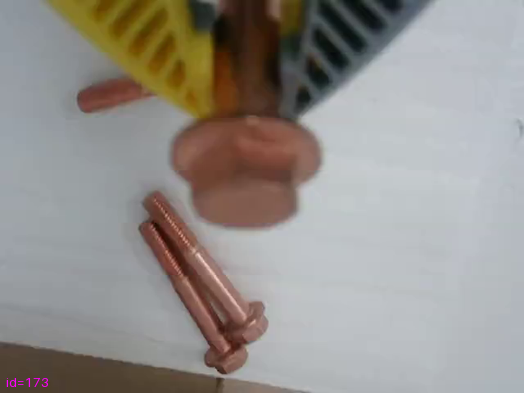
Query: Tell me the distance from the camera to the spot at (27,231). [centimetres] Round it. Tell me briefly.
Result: Looks like 22 cm.
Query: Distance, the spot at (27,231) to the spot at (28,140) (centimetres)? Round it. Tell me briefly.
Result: Just about 5 cm.
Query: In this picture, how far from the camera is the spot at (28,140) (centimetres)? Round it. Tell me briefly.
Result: Close to 20 cm.
